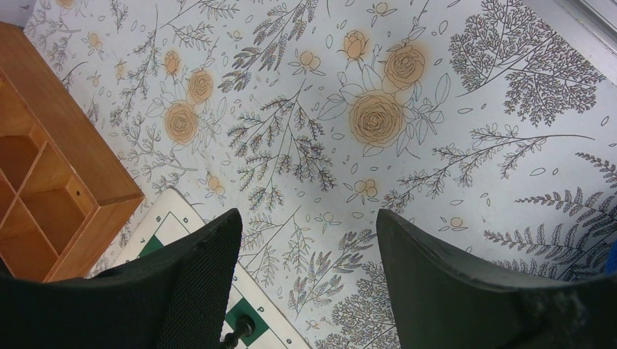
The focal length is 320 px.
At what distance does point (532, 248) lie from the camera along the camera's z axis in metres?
0.204

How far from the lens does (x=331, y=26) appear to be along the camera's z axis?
0.232 meters

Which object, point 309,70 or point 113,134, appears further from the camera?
point 113,134

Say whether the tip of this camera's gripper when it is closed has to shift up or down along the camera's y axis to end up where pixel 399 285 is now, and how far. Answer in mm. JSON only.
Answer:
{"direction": "down", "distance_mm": 20}

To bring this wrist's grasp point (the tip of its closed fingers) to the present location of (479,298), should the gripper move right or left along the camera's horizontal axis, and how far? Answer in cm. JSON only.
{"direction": "right", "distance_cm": 3.3}

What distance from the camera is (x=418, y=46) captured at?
0.697ft

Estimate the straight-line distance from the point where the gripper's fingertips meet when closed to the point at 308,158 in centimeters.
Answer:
10.9

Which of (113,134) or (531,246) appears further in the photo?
(113,134)

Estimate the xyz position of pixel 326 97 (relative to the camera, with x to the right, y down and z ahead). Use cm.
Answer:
(1.1, -6.1, 24.1)

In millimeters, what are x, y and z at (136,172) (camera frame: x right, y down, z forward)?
(-182, -6, 325)

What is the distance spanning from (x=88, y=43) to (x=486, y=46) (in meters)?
0.372

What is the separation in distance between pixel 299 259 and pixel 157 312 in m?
0.205

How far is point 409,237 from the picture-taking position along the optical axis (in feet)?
0.341

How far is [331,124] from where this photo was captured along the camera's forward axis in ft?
0.795

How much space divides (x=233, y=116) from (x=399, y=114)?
0.139 meters

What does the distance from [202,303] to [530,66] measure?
0.221m

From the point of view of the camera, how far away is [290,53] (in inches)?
9.69

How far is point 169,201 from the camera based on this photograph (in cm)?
31.2

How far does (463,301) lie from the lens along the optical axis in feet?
0.214

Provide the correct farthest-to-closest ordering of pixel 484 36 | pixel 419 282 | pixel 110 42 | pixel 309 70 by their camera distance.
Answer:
pixel 110 42, pixel 309 70, pixel 484 36, pixel 419 282

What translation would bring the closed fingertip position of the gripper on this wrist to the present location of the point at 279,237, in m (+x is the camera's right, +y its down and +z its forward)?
(-0.027, 0.033, 0.123)

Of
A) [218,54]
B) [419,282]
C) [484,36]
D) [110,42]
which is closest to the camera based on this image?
[419,282]

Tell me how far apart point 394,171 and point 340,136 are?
0.049 metres

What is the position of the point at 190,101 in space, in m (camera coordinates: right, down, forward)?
(-0.111, -0.070, 0.288)

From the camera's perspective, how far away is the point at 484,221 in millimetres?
212

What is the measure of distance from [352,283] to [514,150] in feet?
0.498

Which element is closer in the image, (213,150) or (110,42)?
(213,150)
